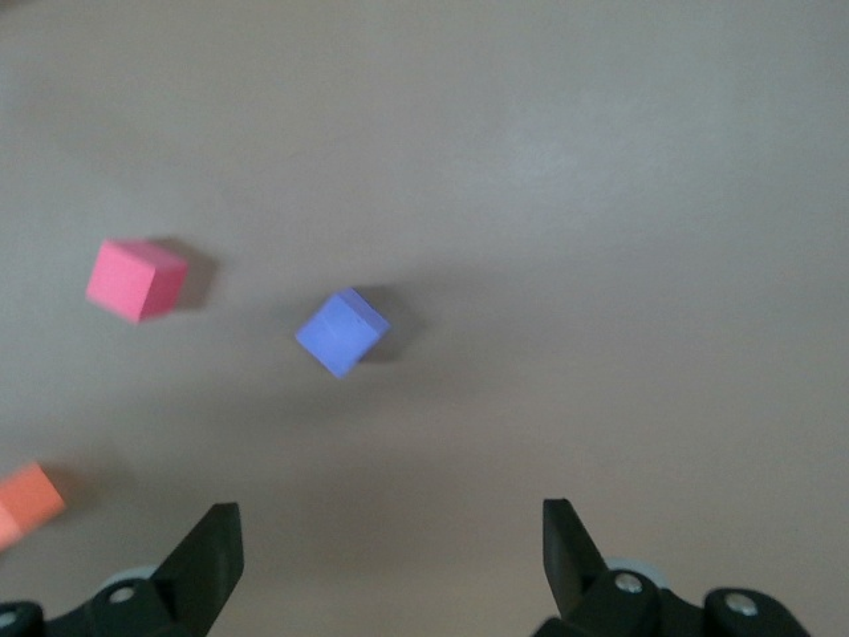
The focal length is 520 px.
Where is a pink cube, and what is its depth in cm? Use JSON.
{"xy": [137, 279], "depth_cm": 49.0}
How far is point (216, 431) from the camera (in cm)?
58.3
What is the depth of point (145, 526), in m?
0.62
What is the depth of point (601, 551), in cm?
55.8
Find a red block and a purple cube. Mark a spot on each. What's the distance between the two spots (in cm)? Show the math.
Red block: at (31, 500), depth ≈ 60.9 cm
Purple cube: at (346, 328), depth ≈ 47.9 cm
Gap across the image ≈ 45.1 cm
Depth gap = 60.9 − 47.9 = 13.0 cm
Straight-line distance = √(gap across the image² + depth gap²) = √(45.1² + 13.0²) = 46.9 cm
